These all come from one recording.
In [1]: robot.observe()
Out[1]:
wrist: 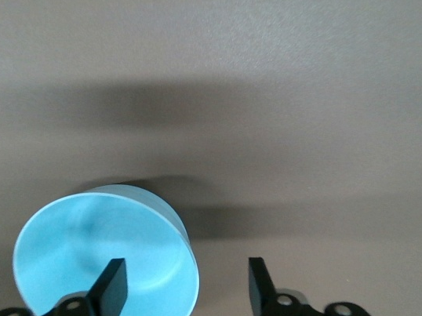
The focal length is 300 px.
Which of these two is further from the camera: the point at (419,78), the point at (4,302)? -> the point at (4,302)
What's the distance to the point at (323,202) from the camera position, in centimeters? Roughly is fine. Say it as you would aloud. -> twenty-three centimetres
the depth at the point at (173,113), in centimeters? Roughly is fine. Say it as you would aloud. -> twenty-one centimetres
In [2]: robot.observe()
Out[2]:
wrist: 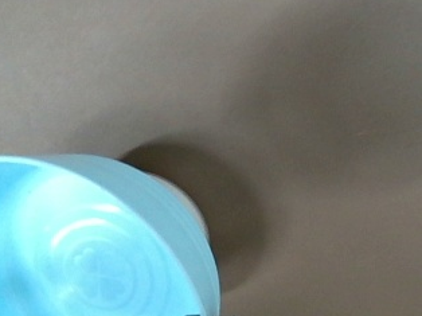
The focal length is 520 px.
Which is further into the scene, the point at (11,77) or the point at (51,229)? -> the point at (11,77)
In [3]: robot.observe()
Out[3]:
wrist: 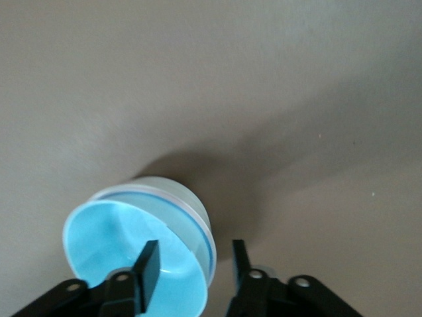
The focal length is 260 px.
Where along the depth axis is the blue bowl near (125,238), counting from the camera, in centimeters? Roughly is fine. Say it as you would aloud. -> twenty-three centimetres
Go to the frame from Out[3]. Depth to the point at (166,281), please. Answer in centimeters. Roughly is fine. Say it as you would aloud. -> twenty-three centimetres
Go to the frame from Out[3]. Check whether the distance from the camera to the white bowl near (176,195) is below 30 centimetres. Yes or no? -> yes
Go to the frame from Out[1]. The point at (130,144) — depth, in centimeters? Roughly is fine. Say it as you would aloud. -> twenty-two centimetres
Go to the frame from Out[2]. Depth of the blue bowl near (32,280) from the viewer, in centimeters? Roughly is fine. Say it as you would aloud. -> twenty-one centimetres
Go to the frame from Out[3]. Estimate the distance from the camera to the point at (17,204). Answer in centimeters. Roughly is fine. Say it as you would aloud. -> twenty-six centimetres
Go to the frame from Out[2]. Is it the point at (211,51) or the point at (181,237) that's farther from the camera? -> the point at (211,51)
